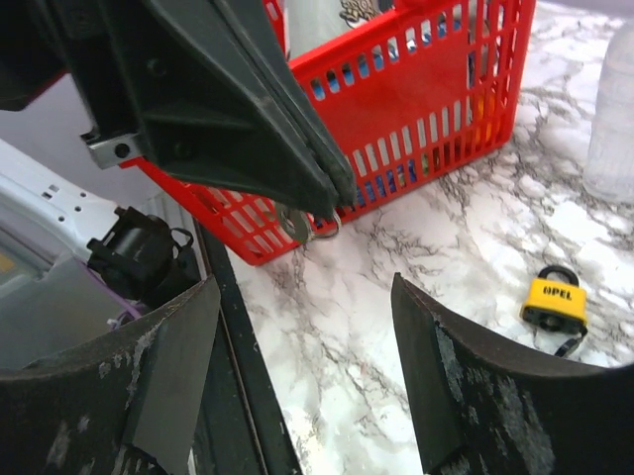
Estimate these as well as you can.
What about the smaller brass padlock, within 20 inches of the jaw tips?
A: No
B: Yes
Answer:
B
